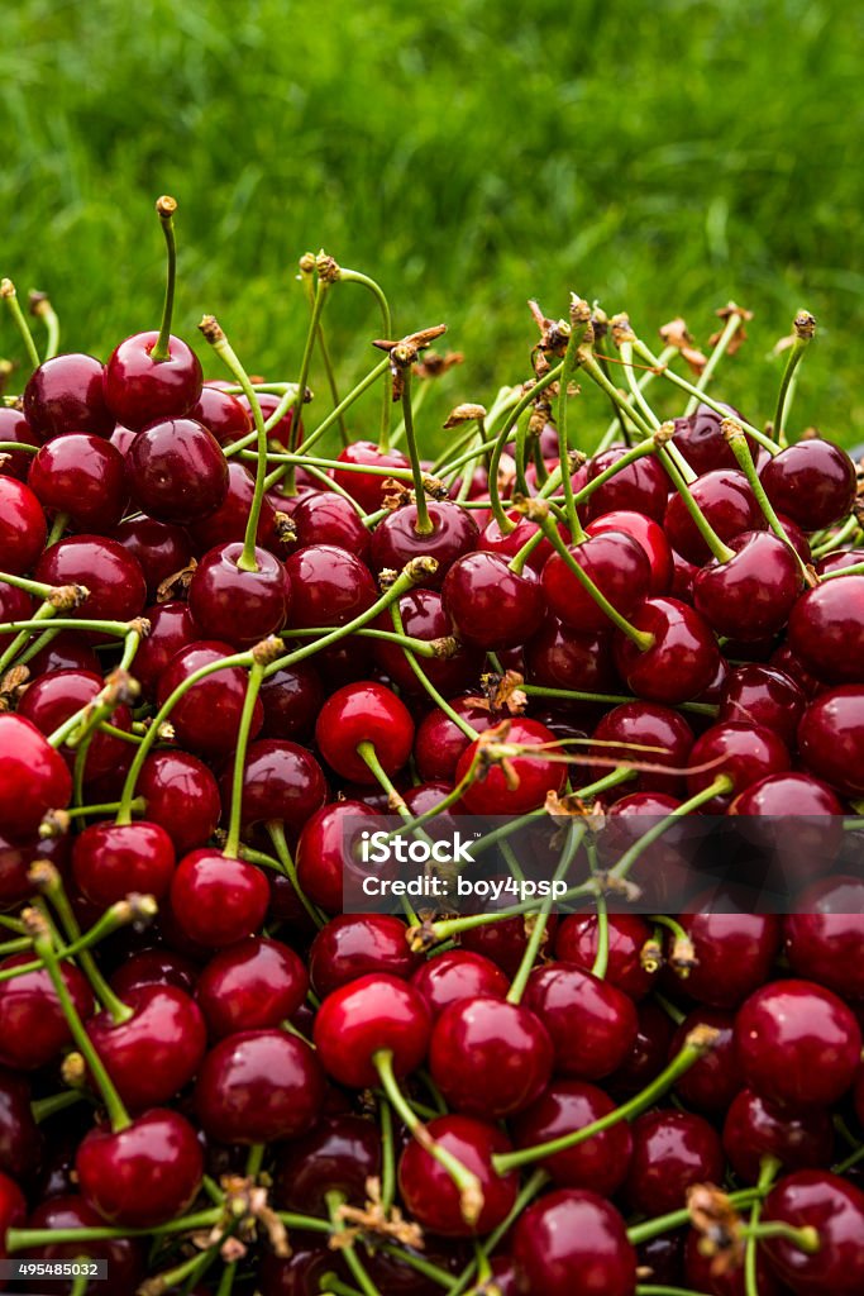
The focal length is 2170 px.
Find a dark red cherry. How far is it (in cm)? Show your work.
Position in the image: (142, 1170)
Opposite edges: (82, 1194), (200, 1146)
Size in pixels = sqrt((200 - 82)^2 + (1194 - 1146)^2) = 127 px
True size ≈ 2.2 cm
Depth = focal length * true size / size in pixels = 2170 * 2.2 / 127 = 37.6 cm
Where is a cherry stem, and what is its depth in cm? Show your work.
Position in the image: (623, 1113)
Opposite edges: (497, 1172), (715, 1042)
Size in pixels = sqrt((715 - 497)^2 + (1172 - 1042)^2) = 254 px
True size ≈ 4.5 cm
Depth = focal length * true size / size in pixels = 2170 * 4.5 / 254 = 38.4 cm
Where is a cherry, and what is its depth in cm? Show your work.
Position in the image: (259, 1087)
Opposite edges: (195, 1104), (323, 1072)
Size in pixels = sqrt((323 - 195)^2 + (1104 - 1072)^2) = 132 px
True size ≈ 2.4 cm
Depth = focal length * true size / size in pixels = 2170 * 2.4 / 132 = 39.5 cm
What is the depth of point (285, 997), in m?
0.402
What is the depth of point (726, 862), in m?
0.413
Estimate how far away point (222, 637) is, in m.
0.435
